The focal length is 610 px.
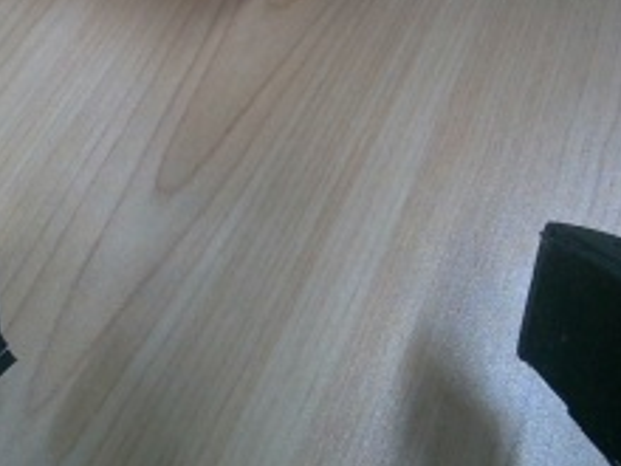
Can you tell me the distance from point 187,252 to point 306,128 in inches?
1.55

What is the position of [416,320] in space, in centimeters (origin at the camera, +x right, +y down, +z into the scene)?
(1.9, 1.7, 12.1)

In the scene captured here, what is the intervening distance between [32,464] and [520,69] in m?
0.134

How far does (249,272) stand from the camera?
0.122 m

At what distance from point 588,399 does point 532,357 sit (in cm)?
1.6

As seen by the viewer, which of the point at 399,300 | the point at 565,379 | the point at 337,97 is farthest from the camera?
the point at 337,97

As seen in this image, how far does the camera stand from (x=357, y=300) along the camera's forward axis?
12.2 cm

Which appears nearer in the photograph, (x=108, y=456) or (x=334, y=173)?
(x=108, y=456)

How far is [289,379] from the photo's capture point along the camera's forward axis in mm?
114

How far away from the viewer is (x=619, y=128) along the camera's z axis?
14.4 centimetres

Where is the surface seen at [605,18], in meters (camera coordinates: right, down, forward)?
(0.069, -0.051, 0.159)

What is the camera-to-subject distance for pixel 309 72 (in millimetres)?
146

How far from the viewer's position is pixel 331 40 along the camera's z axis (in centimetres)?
15.0

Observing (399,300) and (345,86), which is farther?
(345,86)

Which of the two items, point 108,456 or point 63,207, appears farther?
point 63,207

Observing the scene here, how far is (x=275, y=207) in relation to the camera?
0.129 metres

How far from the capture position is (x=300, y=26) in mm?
152

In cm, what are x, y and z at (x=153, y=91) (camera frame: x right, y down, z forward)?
(-3.7, -3.3, 14.0)

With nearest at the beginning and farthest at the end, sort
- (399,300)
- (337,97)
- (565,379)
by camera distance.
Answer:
(565,379), (399,300), (337,97)

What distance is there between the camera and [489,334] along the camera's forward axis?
0.121 m

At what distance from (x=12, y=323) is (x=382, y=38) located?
0.349 feet
